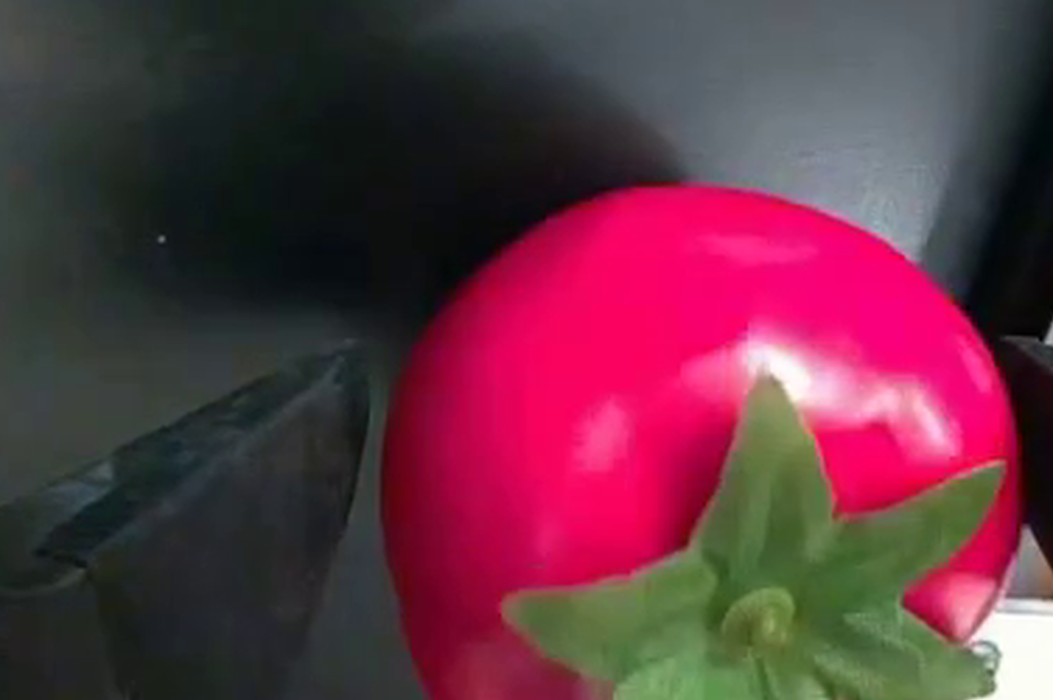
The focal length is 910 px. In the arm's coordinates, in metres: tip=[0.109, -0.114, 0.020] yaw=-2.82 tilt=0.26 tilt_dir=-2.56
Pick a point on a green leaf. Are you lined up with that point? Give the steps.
Green leaf: pixel (620, 623)
Going straight down, the gripper lands at: (695, 377)
Error right in the image ~ -0.019 m
Error up in the image ~ -0.002 m
Image right, in the arm's axes = (cos(yaw), sin(yaw)) = (cos(-2.82), sin(-2.82)) = (-0.949, -0.316)
Image up, in the arm's axes = (-sin(yaw), cos(yaw)) = (0.316, -0.949)
Move = error right * image right + error up * image up = -0.019 * (-0.949, -0.316) + (-0.002) * (0.316, -0.949) = (0.017, 0.008) m
New position = tip + move = (0.109, -0.114) + (0.017, 0.008) = (0.126, -0.106) m
Distance to move = sqrt(0.017**2 + 0.008**2) = 0.019 m
Lined up (within 0.02 m)? 0.019 < 0.02, so yes
